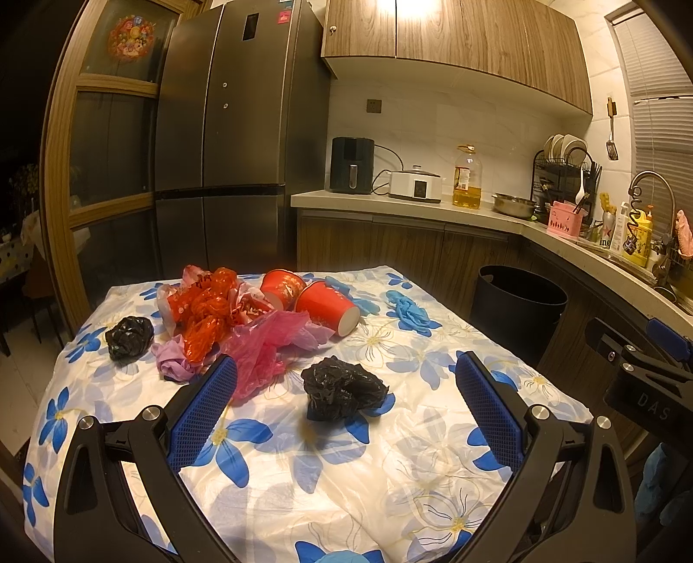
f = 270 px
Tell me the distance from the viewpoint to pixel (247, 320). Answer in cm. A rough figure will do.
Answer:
35cm
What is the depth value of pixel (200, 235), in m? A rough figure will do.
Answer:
1.05m
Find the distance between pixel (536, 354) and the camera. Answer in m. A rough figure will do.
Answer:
0.44m
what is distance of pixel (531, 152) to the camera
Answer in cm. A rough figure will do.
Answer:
123cm
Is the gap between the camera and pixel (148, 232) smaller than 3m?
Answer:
yes
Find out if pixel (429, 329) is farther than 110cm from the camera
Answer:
no
